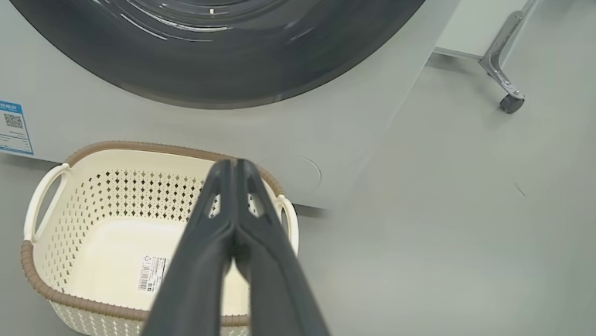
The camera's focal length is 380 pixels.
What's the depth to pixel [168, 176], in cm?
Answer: Approx. 54.0 centimetres.
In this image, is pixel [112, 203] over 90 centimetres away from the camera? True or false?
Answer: False.
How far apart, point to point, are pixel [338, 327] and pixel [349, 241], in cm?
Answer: Approx. 14.9 centimetres.
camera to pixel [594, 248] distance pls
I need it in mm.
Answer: Approx. 855 millimetres.
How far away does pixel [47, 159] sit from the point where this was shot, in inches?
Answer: Approx. 22.5 inches.
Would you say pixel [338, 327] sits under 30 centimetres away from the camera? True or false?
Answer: False.
